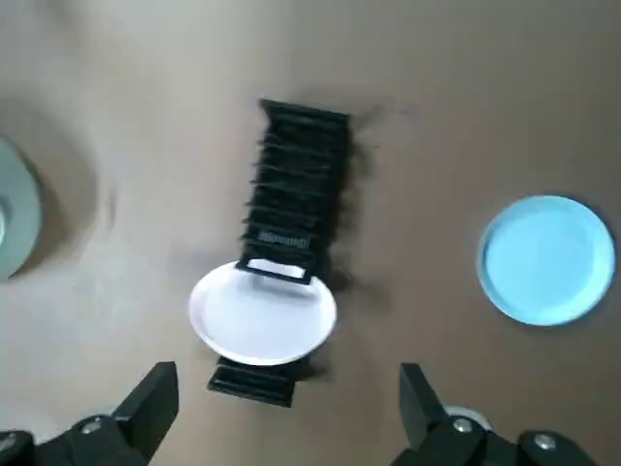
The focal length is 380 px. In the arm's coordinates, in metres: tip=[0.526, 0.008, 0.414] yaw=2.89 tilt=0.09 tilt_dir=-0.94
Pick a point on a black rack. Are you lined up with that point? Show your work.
Black rack: at (298, 182)
Going straight down, the gripper lands at: (325, 254)
Error right in the picture ≈ -0.035 m
Error up in the picture ≈ 0.105 m
Picture right, in the arm's axes = (cos(yaw), sin(yaw)) = (cos(2.89), sin(2.89)) = (-0.969, 0.249)
Picture up, in the arm's axes = (-sin(yaw), cos(yaw)) = (-0.249, -0.969)
Move = error right · picture right + error up · picture up = -0.035 · (-0.969, 0.249) + 0.105 · (-0.249, -0.969) = (0.008, -0.110) m
Goal = tip + move = (0.526, 0.008) + (0.008, -0.110) = (0.534, -0.102) m
Length of the move = √(0.008² + (-0.110)²) = 0.110 m
Lined up (within 0.02 m)? 0.110 ≥ 0.02, so no
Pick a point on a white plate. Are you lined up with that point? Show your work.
White plate: at (257, 320)
Going straight down, the gripper lands at: (325, 254)
Error right in the picture ≈ -0.085 m
Error up in the picture ≈ -0.076 m
Picture right, in the arm's axes = (cos(yaw), sin(yaw)) = (cos(2.89), sin(2.89)) = (-0.969, 0.249)
Picture up, in the arm's axes = (-sin(yaw), cos(yaw)) = (-0.249, -0.969)
Move = error right · picture right + error up · picture up = -0.085 · (-0.969, 0.249) + (-0.076) · (-0.249, -0.969) = (0.101, 0.052) m
Goal = tip + move = (0.526, 0.008) + (0.101, 0.052) = (0.627, 0.060) m
Length of the move = √(0.101² + 0.052²) = 0.114 m
Lined up (within 0.02 m)? 0.114 ≥ 0.02, so no
